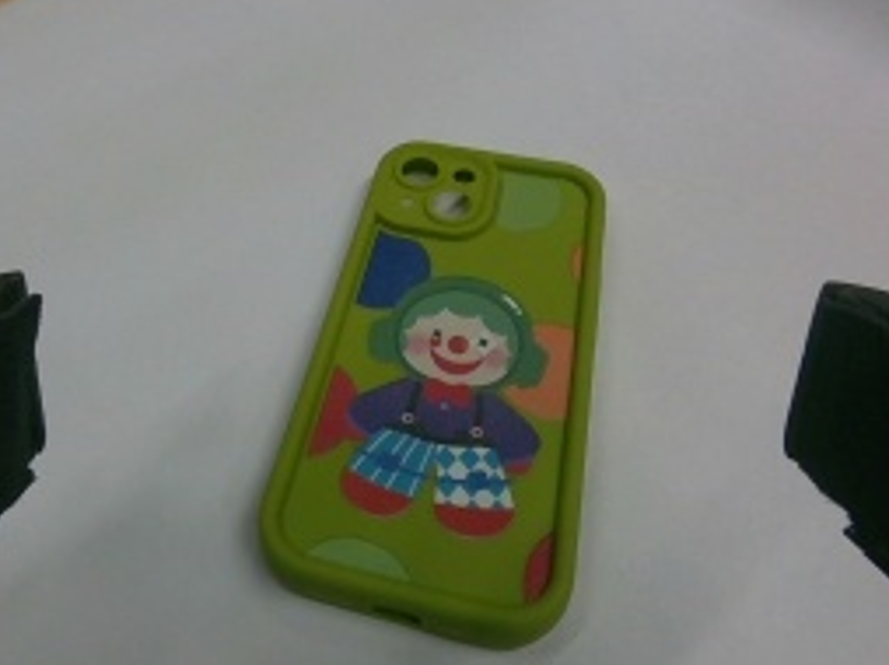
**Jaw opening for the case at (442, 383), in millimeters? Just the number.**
74

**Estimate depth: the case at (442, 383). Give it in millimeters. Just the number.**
205

